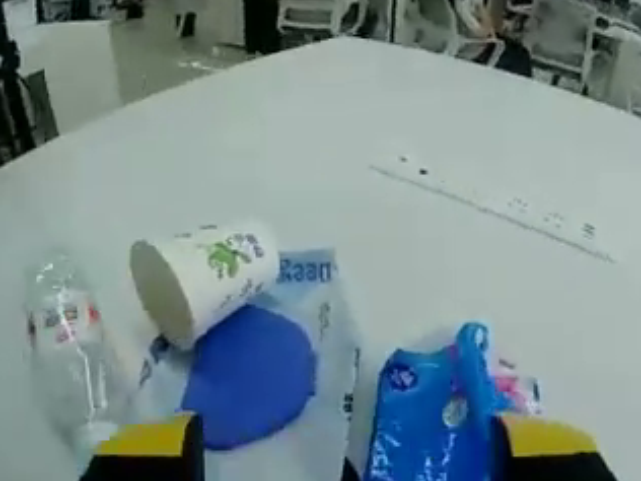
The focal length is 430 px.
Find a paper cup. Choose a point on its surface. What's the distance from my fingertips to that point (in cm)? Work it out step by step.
Where the fingertips would meet: at (380, 410), depth ≈ 12.8 cm
Paper cup: at (203, 277), depth ≈ 23.3 cm
Forward = object depth - fingertip depth = 23.3 - 12.8 = 10.5 cm
Right of the fingertips ≈ -9.1 cm
Down from the fingertips ≈ -3.2 cm
Total distance = sqrt(forward^2 + right^2 + down^2) = sqrt(10.5^2 + (-9.1)^2 + (-3.2)^2) = 14.3 cm
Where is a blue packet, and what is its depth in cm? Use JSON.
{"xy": [435, 439], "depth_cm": 20.6}
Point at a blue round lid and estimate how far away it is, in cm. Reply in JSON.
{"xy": [262, 404], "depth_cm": 21.7}
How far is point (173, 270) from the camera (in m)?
0.219
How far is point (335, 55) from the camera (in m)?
0.892
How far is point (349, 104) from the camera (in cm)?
64.5
